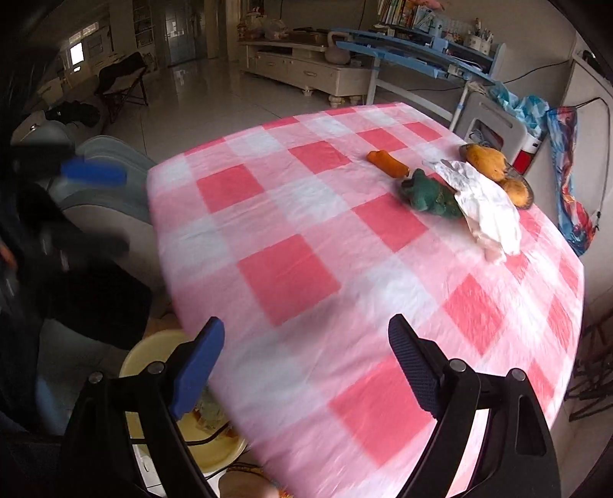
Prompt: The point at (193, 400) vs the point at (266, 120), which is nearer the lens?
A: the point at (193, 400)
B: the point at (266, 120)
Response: A: the point at (193, 400)

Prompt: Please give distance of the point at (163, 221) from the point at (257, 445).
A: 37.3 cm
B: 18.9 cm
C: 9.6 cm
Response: B: 18.9 cm

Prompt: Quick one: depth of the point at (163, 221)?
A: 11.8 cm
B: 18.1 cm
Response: B: 18.1 cm

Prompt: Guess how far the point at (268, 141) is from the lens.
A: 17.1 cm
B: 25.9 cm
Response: B: 25.9 cm

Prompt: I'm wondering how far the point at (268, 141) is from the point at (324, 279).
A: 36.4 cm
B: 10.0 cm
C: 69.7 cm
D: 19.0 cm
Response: D: 19.0 cm

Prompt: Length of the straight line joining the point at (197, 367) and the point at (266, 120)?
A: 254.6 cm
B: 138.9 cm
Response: B: 138.9 cm

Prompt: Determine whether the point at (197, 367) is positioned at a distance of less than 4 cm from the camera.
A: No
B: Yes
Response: A: No

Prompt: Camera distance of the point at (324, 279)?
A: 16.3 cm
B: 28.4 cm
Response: A: 16.3 cm

